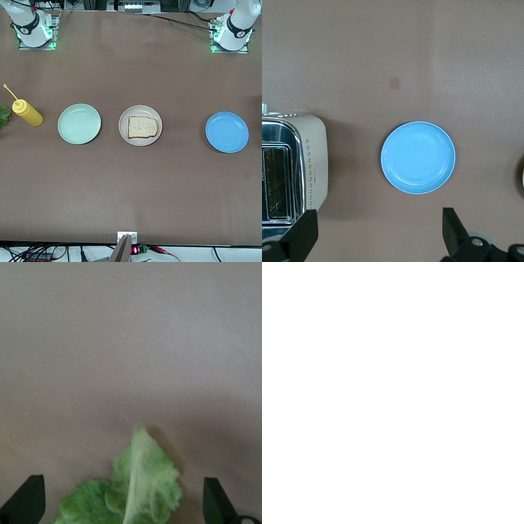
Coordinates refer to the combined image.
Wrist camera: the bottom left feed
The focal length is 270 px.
If I'm looking through this camera, how far away is the green lettuce leaf located at [129, 513]?
Answer: 21.0 cm
wrist cam: the green lettuce leaf located at [129, 513] above or below the jaws' center line, how far
Answer: Down: 4.5 cm
